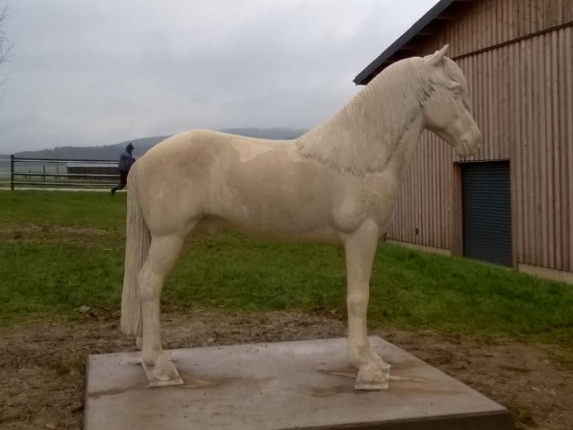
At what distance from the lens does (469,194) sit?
11.7 m

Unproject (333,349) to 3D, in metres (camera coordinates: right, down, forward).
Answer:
(0.36, 1.04, 4.94)

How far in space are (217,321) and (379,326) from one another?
1.73m

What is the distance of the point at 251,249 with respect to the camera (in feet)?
37.7

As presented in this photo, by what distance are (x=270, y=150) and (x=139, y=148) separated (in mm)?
62543

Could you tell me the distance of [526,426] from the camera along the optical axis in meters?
3.97

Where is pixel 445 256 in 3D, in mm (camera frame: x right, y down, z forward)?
(2762, 717, 11062)

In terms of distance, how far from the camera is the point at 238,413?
137 inches

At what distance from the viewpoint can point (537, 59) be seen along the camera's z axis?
31.5 feet

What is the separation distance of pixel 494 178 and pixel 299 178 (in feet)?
25.7

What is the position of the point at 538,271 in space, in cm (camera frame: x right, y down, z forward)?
(384, 85, 969)

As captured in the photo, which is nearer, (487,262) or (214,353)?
(214,353)

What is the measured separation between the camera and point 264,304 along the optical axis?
763 centimetres

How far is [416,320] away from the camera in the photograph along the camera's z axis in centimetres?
698

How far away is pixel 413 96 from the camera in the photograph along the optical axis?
3.97 metres

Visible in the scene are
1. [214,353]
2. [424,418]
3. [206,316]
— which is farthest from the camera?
[206,316]

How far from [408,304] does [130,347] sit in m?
3.37

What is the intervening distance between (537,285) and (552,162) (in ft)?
7.08

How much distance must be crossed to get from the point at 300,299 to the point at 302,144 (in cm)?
407

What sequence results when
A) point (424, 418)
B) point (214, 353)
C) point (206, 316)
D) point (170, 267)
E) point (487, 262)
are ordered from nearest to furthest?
point (424, 418) < point (170, 267) < point (214, 353) < point (206, 316) < point (487, 262)

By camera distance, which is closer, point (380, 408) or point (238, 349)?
point (380, 408)

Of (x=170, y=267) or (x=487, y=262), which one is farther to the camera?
(x=487, y=262)

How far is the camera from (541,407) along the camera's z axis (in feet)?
14.2
